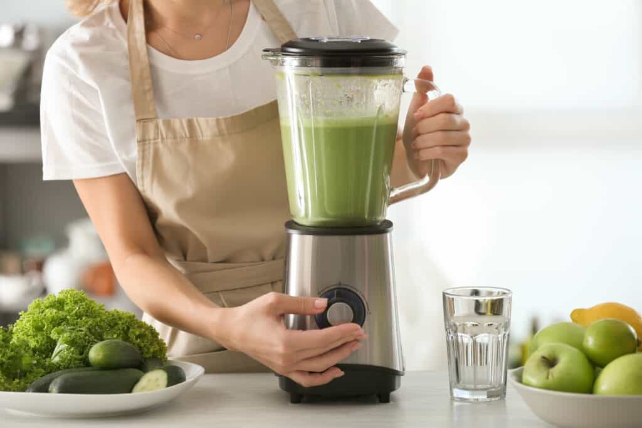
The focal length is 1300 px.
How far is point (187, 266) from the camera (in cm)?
178.0
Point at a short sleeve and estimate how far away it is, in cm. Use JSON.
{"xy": [73, 123], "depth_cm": 173.0}
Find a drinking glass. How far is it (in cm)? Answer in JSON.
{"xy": [477, 342], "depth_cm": 141.7}
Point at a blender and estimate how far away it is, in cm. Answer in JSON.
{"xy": [345, 195], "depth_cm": 145.4}
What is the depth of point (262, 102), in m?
1.78
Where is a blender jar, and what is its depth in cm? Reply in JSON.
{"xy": [341, 128], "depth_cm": 143.7}
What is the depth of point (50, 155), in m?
1.75
